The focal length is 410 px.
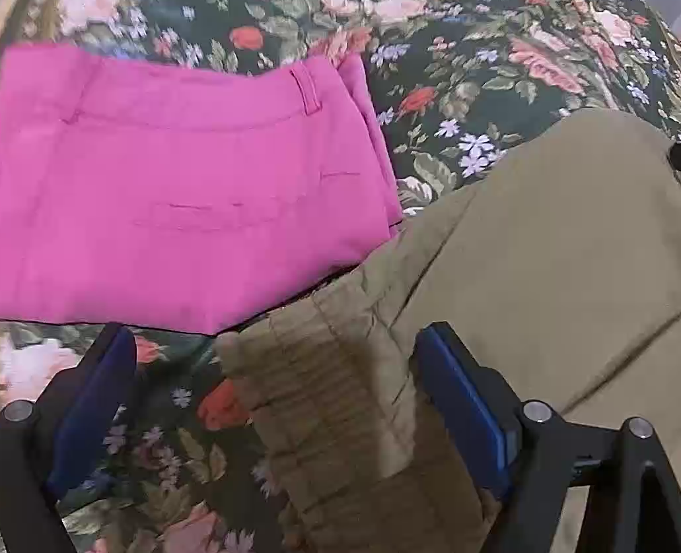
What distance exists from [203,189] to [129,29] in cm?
14.5

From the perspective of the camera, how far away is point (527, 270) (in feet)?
0.413

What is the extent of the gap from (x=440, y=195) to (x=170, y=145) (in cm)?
15.1

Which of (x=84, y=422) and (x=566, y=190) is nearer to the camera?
(x=84, y=422)

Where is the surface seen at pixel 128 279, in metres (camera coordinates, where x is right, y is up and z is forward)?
(-0.105, -0.004, 0.184)

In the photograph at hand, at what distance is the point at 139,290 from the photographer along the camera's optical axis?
186 mm

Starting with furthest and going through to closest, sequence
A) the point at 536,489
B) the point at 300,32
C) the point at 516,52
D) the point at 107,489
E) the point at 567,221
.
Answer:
the point at 300,32 > the point at 516,52 > the point at 107,489 > the point at 567,221 > the point at 536,489

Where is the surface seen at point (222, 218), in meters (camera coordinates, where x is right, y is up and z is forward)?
(-0.063, 0.031, 0.210)

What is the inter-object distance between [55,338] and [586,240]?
24.0 centimetres

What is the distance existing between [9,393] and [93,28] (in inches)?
9.80

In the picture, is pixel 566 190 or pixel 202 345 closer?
pixel 566 190

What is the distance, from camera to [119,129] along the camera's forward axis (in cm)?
19.4

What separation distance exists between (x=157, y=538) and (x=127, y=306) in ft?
0.387

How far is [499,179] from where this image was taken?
14.1 centimetres

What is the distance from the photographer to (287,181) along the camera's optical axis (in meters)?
0.221

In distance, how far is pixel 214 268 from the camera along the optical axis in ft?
0.667

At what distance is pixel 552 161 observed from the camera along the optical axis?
0.135 m

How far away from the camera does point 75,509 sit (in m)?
0.144

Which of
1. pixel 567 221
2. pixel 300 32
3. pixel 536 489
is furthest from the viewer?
pixel 300 32

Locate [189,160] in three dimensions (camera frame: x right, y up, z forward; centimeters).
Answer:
(-8.4, 6.5, 21.1)

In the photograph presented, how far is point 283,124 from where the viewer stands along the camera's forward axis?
0.229 meters

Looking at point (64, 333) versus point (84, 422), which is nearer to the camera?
point (84, 422)

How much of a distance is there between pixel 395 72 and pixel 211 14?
156mm
